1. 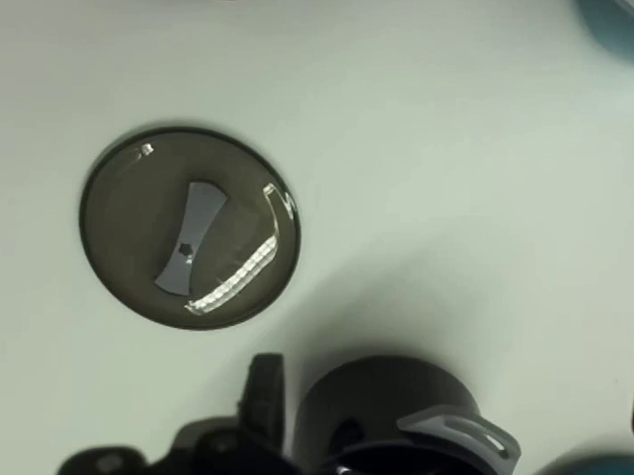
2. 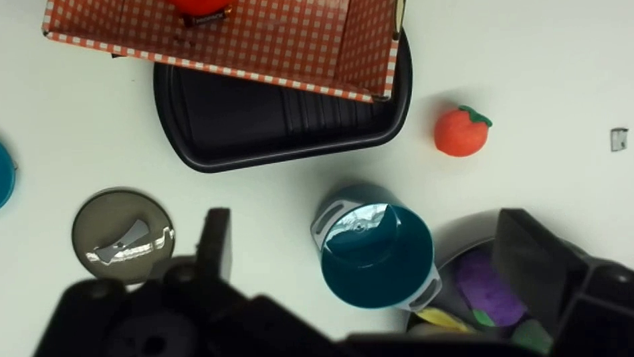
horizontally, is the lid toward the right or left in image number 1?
Left

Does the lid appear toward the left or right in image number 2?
Left

